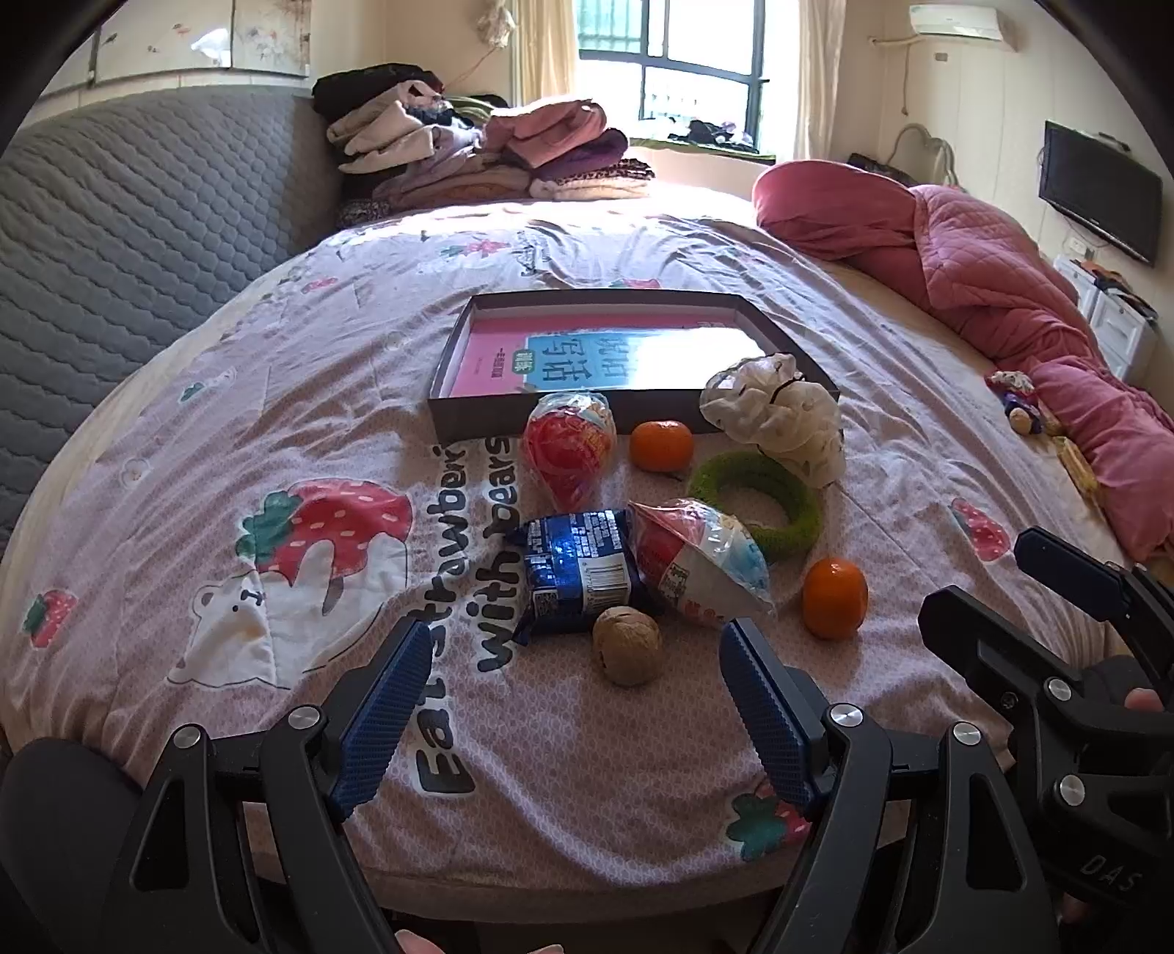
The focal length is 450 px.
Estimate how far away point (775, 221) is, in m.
0.814
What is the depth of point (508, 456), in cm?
29.0
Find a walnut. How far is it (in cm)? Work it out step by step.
Pixel: (628, 644)
Opposite edges: (592, 647), (662, 647)
Span in the image = 662 - 592 = 70 px
True span ~ 2.9 cm
Depth = focal length * true span / span in the image = 450 * 2.9 / 70 = 18.6 cm
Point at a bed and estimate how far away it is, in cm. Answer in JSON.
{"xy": [221, 412], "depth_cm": 32.8}
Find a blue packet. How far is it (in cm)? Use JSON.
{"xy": [580, 580], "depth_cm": 19.7}
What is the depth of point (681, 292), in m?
0.460
